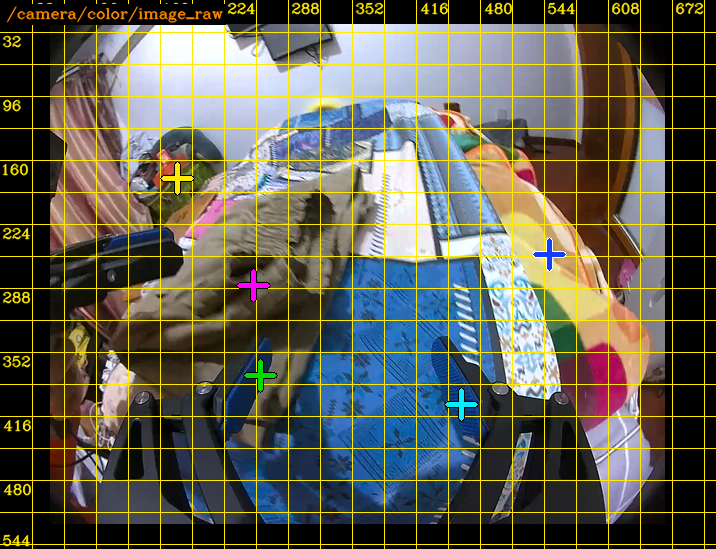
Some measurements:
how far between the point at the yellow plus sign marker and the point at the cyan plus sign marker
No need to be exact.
around 1801 millimetres
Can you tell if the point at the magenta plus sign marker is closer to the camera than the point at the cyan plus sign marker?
no
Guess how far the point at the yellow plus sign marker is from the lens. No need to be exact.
around 1179 millimetres
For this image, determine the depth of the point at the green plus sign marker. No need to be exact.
around 95 millimetres
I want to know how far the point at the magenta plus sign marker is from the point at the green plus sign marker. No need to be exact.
around 64 millimetres
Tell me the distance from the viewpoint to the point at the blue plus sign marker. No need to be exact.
around 203 millimetres
